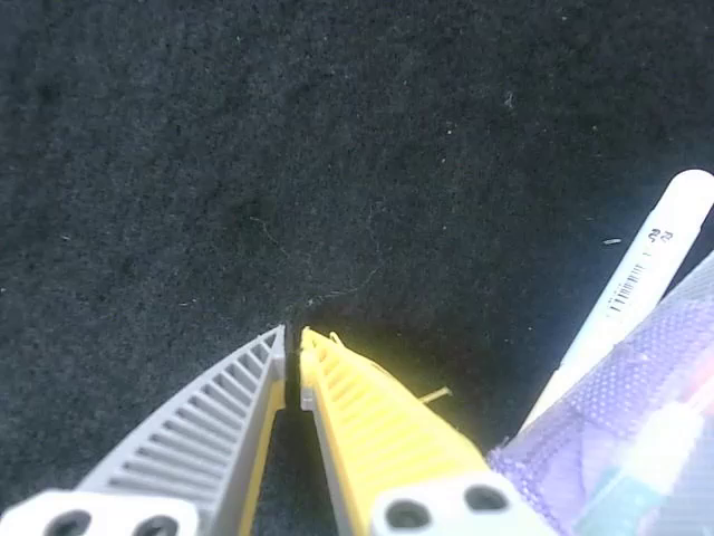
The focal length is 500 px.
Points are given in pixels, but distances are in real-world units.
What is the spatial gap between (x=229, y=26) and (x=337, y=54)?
3.8 cm

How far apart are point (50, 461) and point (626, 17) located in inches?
9.30

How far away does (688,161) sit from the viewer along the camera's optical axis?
16.1 centimetres

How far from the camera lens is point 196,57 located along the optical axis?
17.5 cm

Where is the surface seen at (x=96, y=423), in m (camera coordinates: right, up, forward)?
(-0.084, -0.051, 0.163)

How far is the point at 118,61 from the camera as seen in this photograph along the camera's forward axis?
0.175m

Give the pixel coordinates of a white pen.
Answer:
(643, 279)

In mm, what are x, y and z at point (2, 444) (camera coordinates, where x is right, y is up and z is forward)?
(-113, -57, 160)

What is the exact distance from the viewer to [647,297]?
15.1 centimetres

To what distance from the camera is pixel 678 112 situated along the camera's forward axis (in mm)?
163

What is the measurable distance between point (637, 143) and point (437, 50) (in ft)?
0.236

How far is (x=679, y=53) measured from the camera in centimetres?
16.7

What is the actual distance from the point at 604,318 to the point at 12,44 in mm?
217

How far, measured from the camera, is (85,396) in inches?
6.41

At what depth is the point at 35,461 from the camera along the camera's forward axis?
158 mm
